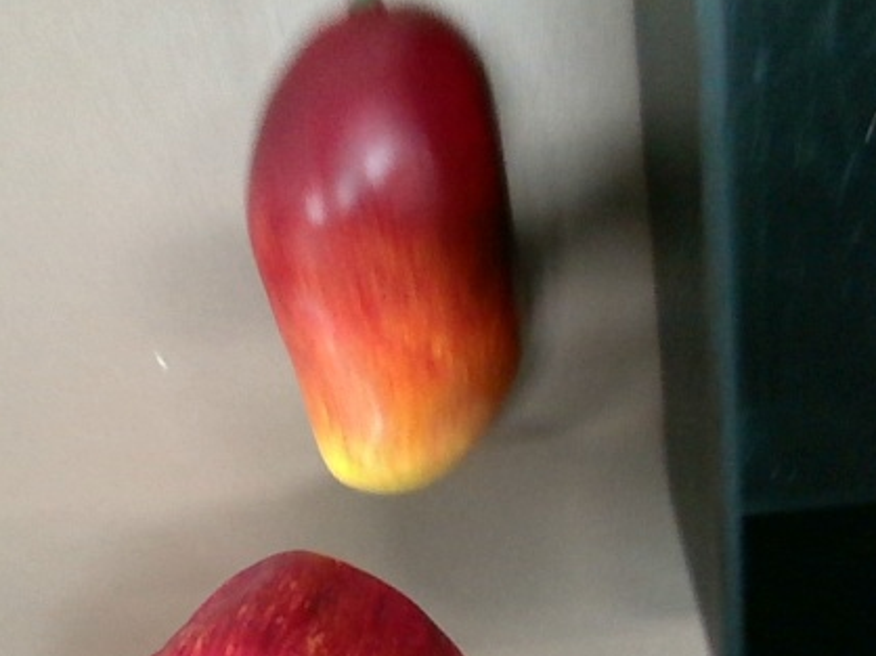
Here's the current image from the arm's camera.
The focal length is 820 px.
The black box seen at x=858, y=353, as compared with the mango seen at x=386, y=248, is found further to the right in the image.
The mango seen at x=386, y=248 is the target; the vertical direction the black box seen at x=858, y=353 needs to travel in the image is up.
